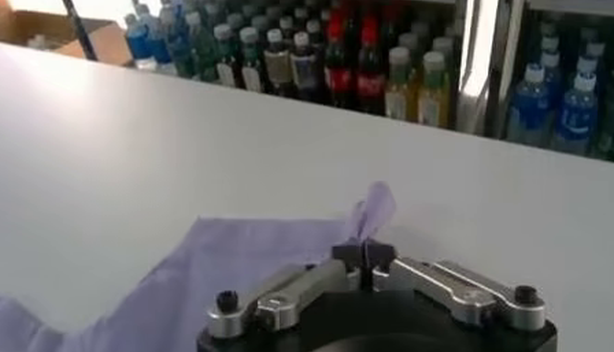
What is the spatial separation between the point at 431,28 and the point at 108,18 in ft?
5.80

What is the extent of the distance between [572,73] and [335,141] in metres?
0.68

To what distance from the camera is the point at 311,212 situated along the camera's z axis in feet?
0.87

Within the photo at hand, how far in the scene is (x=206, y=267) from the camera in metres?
0.25

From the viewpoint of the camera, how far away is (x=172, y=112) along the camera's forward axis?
0.37 metres

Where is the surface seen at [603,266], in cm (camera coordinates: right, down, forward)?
(14.4, 4.4, 20.9)

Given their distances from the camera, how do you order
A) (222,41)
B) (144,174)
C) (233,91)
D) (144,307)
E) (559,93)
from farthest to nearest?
(222,41), (559,93), (233,91), (144,174), (144,307)

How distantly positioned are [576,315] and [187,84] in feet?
1.10

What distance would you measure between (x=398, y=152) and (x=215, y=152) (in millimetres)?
125

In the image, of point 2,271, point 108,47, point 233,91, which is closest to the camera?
point 2,271

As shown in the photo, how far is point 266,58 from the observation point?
1.00m

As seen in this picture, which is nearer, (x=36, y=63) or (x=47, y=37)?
(x=36, y=63)

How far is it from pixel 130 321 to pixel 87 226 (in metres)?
0.08

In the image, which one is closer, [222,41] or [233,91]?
[233,91]

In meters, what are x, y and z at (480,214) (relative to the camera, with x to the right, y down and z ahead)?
(0.096, 0.021, 0.244)

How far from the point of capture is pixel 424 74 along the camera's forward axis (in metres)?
0.85

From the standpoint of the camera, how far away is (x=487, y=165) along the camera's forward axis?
27.2cm

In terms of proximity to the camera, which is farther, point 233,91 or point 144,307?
point 233,91

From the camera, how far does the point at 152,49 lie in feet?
3.85

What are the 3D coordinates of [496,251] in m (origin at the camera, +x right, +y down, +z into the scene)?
(0.097, 0.038, 0.225)

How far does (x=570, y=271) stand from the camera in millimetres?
210

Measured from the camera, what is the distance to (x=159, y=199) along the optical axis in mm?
293

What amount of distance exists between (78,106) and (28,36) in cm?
238.6
